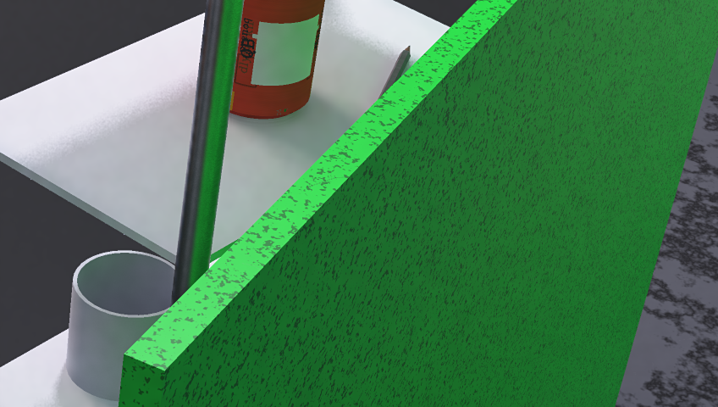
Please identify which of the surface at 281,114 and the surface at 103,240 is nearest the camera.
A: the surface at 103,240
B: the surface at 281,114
B
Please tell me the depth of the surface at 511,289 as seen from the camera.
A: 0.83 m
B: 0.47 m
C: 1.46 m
C
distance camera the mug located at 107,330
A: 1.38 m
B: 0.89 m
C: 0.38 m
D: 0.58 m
A
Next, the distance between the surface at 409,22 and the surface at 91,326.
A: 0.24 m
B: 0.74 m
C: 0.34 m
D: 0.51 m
C
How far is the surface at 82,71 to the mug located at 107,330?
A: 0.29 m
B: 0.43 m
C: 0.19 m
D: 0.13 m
C
